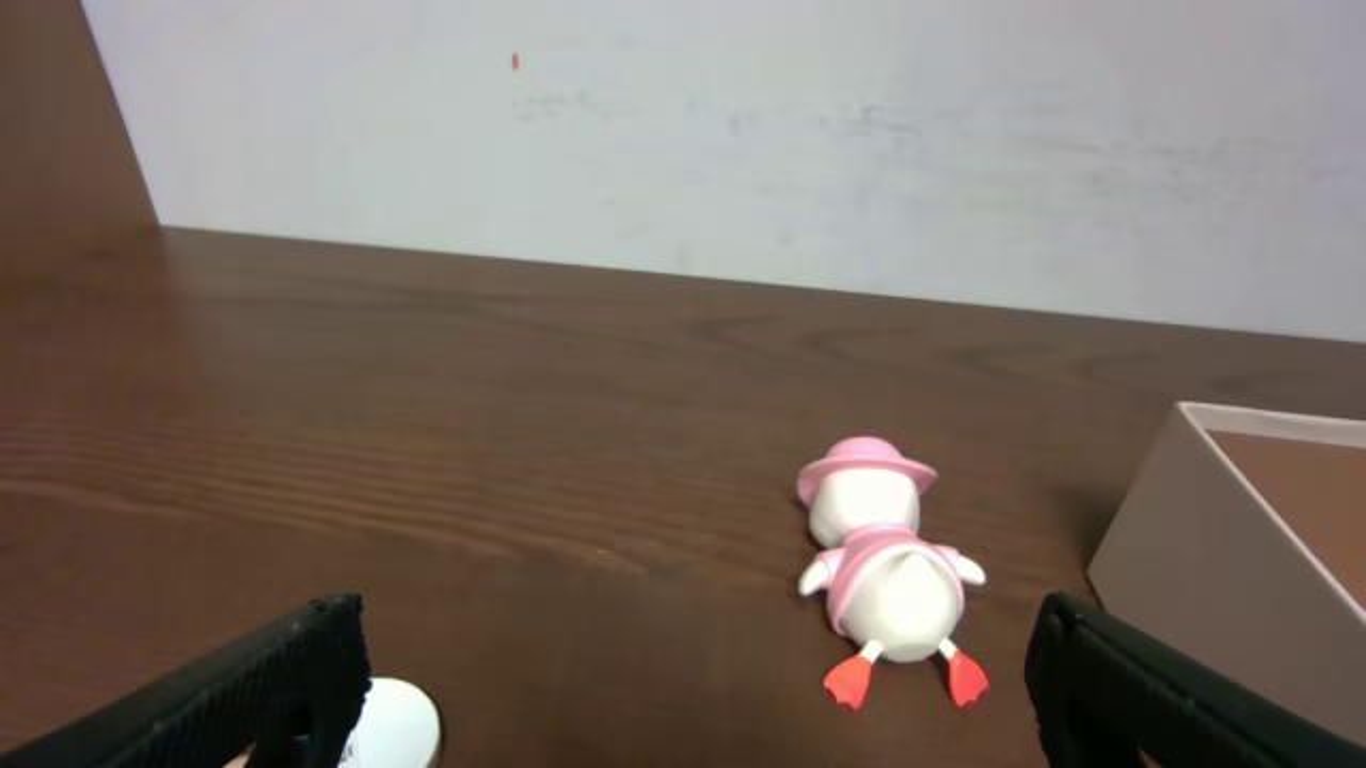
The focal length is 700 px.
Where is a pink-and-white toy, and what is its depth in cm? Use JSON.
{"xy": [888, 577], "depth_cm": 27.1}
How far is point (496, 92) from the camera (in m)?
0.54
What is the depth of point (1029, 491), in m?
0.39
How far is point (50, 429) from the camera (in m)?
0.37
